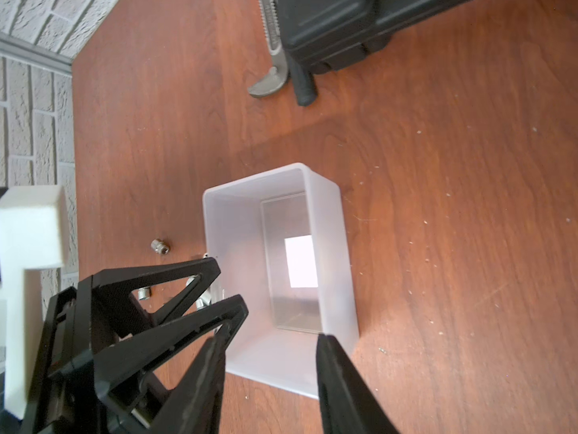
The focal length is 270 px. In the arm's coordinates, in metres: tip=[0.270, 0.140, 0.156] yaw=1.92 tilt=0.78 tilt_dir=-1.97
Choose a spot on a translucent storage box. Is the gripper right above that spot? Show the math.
Translucent storage box: at (275, 233)
Going straight down, the gripper lands at: (384, 275)
Gap right in the picture ≈ -0.108 m
Gap up in the picture ≈ 0.027 m
Picture right, in the arm's axes = (cos(yaw), sin(yaw)) = (cos(1.92), sin(1.92)) = (-0.342, 0.940)
Picture up, in the arm's axes = (-sin(yaw), cos(yaw)) = (-0.940, -0.342)
Move = gap right × picture right + gap up × picture up = -0.108 × (-0.342, 0.940) + 0.027 × (-0.940, -0.342) = (0.012, -0.111) m
New position = tip + move = (0.270, 0.140) + (0.012, -0.111) = (0.282, 0.029) m
Length of the move = √(0.012² + (-0.111)²) = 0.112 m
Lined up (within 0.02 m)? 0.112 ≥ 0.02, so no
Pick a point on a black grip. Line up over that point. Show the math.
Black grip: at (304, 89)
Going straight down, the gripper lands at: (384, 275)
Gap right in the picture ≈ -0.067 m
Gap up in the picture ≈ 0.154 m
Picture right, in the arm's axes = (cos(yaw), sin(yaw)) = (cos(1.92), sin(1.92)) = (-0.342, 0.940)
Picture up, in the arm's axes = (-sin(yaw), cos(yaw)) = (-0.940, -0.342)
Move = gap right × picture right + gap up × picture up = -0.067 × (-0.342, 0.940) + 0.154 × (-0.940, -0.342) = (-0.122, -0.116) m
New position = tip + move = (0.270, 0.140) + (-0.122, -0.116) = (0.148, 0.024) m
Length of the move = √((-0.122)² + (-0.116)²) = 0.168 m
Already lined up (within 0.02 m)? 0.168 ≥ 0.02, so no
